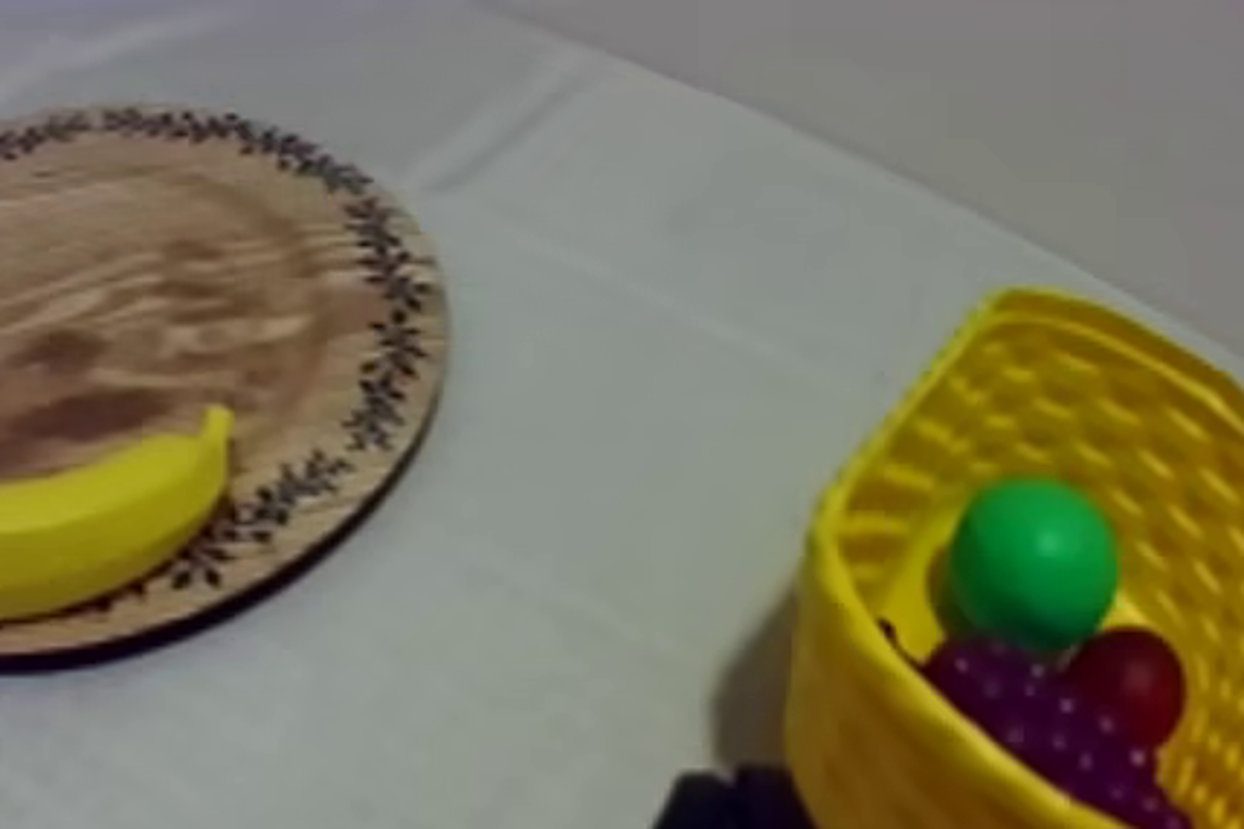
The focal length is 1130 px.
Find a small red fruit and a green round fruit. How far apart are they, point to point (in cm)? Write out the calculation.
Small red fruit: at (1126, 685), depth ≈ 36.5 cm
Green round fruit: at (1027, 566), depth ≈ 37.9 cm
Offset across the image ≈ 5.1 cm
Depth offset = 37.9 − 36.5 = 1.4 cm
Distance = √(offset across the image² + depth offset²) = √(5.1² + 1.4²) = 5.3 cm
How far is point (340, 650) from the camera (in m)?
0.323
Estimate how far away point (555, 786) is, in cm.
32.1
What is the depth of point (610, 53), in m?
0.600
